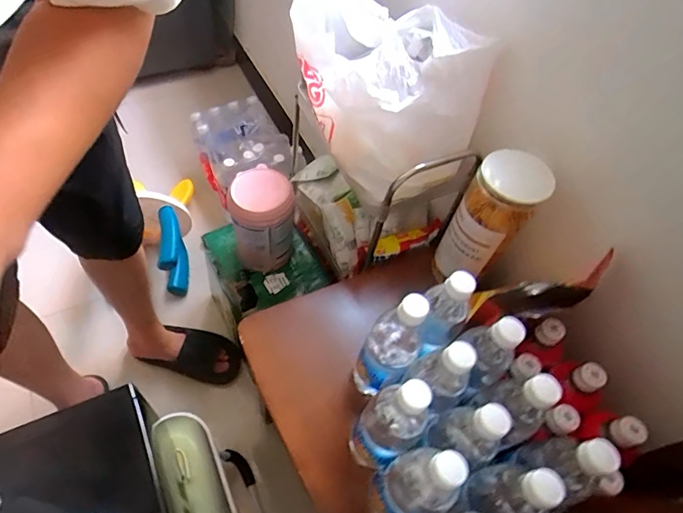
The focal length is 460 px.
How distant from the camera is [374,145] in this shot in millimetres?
697

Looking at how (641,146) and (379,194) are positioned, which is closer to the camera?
(641,146)

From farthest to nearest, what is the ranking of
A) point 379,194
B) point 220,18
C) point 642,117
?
point 220,18, point 379,194, point 642,117

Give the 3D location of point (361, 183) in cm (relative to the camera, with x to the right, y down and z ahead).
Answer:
(2.9, -11.3, 72.9)

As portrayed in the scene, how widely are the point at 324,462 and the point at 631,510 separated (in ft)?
1.14

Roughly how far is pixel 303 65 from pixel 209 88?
1.17 m

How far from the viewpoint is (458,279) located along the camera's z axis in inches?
22.21

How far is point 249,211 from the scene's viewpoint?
2.748 feet

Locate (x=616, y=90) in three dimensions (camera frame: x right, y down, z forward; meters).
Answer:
(0.272, -0.166, 0.495)

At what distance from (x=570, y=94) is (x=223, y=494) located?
0.78 meters

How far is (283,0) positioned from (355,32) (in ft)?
2.06

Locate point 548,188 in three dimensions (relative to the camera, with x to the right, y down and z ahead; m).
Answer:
(0.268, -0.089, 0.643)

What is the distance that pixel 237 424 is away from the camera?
1323 millimetres

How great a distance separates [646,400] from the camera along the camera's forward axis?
0.79 m

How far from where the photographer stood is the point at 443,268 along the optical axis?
784 millimetres

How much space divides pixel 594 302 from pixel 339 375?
1.336 ft

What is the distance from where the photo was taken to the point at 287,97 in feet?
4.75

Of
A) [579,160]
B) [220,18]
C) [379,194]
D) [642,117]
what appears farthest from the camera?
[220,18]

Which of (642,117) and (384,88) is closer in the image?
(642,117)

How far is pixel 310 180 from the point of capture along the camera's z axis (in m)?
1.01

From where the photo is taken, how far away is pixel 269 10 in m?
1.33

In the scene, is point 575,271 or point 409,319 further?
point 575,271

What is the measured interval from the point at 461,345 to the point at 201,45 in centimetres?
164.9
